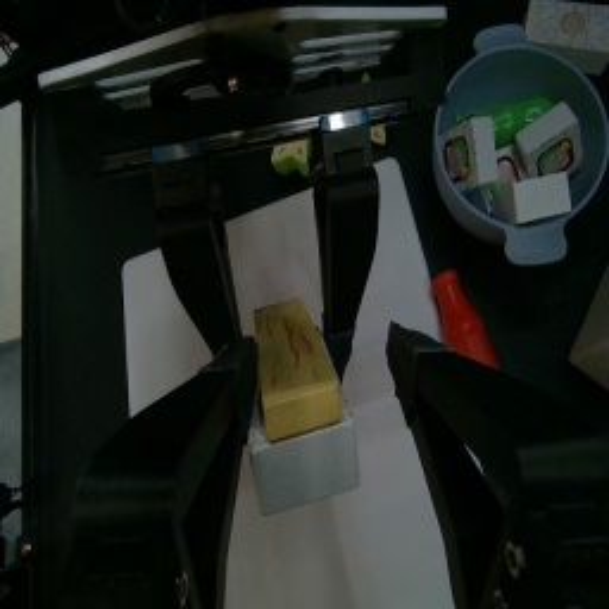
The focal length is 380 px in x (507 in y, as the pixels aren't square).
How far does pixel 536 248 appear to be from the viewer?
0.26 m

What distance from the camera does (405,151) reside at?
0.36 metres

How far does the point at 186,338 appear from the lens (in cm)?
35.1

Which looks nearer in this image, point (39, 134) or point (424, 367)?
point (424, 367)

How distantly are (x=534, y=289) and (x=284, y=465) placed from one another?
274mm

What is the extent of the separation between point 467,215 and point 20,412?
441 mm

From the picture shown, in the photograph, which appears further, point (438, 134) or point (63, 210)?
point (63, 210)

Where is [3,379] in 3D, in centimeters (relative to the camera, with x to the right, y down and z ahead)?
(-33.8, 6.4, 41.3)

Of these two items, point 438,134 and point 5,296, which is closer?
point 438,134

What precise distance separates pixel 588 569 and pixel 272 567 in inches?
10.58

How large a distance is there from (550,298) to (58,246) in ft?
1.60

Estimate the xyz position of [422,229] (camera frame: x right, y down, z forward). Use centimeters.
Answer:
(10.4, -4.9, 33.7)

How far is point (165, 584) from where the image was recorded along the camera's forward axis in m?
0.07

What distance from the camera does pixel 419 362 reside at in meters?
0.12

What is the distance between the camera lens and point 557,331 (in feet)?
0.97

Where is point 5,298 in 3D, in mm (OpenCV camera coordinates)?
(-347, -3, 427)

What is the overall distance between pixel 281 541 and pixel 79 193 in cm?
35.9

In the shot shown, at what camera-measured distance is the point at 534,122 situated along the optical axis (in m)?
0.29

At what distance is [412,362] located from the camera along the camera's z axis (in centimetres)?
12.2

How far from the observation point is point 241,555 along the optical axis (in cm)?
29.8

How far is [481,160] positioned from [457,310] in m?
0.09

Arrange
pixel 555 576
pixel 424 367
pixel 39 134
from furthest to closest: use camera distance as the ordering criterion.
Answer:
pixel 39 134 > pixel 424 367 > pixel 555 576

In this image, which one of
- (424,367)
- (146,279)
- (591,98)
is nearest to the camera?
(424,367)
